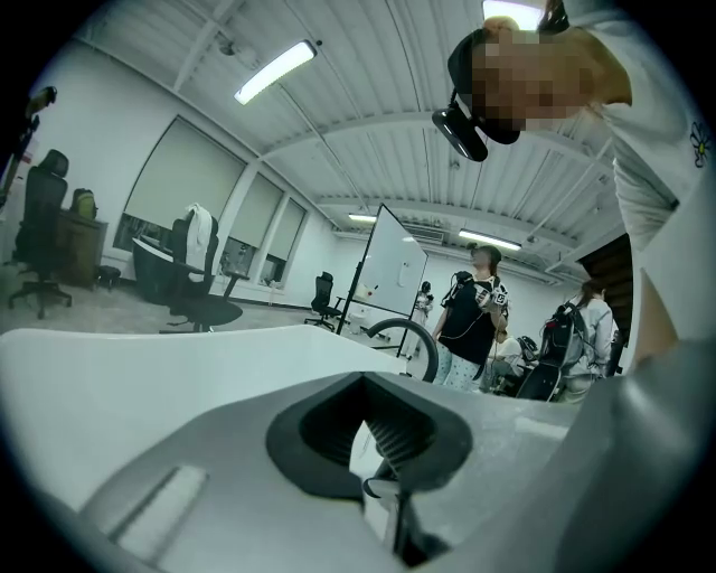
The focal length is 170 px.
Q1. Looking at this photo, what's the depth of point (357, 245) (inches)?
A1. approximately 172.5 inches

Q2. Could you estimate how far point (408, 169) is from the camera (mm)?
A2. approximately 2123 millimeters

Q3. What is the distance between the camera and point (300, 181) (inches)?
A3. approximately 123.5 inches

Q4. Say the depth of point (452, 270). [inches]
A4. approximately 144.1 inches

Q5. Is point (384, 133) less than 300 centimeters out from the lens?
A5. yes

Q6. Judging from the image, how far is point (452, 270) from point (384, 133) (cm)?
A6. approximately 312.7 centimeters

